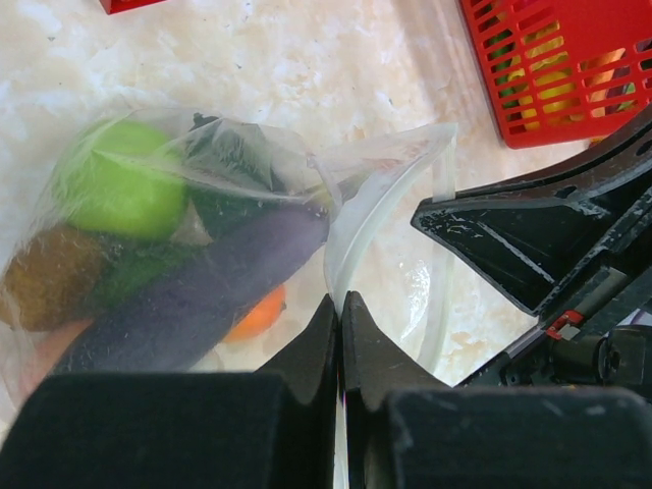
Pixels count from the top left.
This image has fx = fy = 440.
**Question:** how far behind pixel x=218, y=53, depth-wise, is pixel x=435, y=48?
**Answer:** Roughly 11.7 cm

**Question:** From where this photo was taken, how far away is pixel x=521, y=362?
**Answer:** Roughly 50.3 cm

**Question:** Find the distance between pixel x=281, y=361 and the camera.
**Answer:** Roughly 8.8 cm

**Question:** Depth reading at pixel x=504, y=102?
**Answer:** Roughly 48.7 cm

